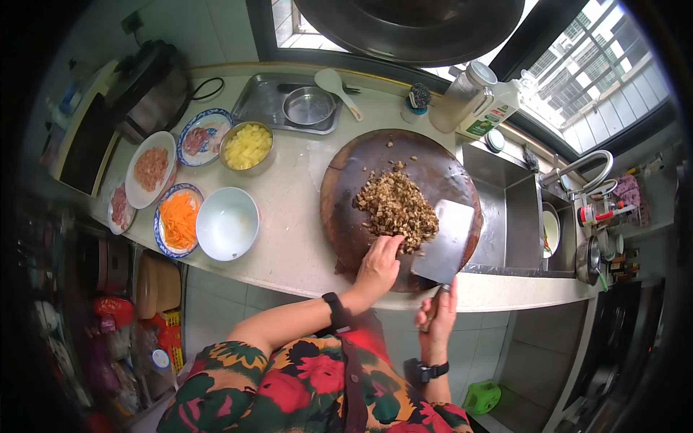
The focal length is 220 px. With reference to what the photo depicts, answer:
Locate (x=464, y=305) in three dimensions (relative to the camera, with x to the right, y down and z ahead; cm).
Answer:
(27.9, 22.9, 48.0)

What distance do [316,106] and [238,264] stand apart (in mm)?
451

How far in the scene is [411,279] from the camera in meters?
0.46

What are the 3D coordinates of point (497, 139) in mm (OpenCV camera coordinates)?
(480, -256, 599)

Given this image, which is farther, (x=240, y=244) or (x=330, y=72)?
(x=330, y=72)

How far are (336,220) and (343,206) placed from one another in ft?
0.11

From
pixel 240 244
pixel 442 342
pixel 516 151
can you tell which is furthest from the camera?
pixel 516 151

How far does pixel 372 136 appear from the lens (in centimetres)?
50.2

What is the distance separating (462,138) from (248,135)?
61.8cm

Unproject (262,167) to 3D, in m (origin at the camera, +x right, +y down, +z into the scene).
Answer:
(-0.218, -0.115, 0.489)

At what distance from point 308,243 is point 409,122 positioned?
0.42 metres

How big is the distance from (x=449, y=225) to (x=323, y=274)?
0.29 metres

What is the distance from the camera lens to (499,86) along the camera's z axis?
387mm

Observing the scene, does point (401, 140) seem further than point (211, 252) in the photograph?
Yes

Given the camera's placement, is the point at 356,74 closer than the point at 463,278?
No

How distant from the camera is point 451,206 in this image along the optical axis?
472mm

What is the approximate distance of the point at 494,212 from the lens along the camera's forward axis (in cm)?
77.3

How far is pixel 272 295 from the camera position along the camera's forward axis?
1242 millimetres

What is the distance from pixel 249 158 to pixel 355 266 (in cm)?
33.6

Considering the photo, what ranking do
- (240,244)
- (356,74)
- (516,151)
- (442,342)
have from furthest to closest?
(516,151) → (356,74) → (240,244) → (442,342)

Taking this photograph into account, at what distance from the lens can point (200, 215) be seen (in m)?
0.39

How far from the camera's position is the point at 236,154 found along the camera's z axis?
0.45 metres

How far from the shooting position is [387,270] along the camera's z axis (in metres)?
0.37
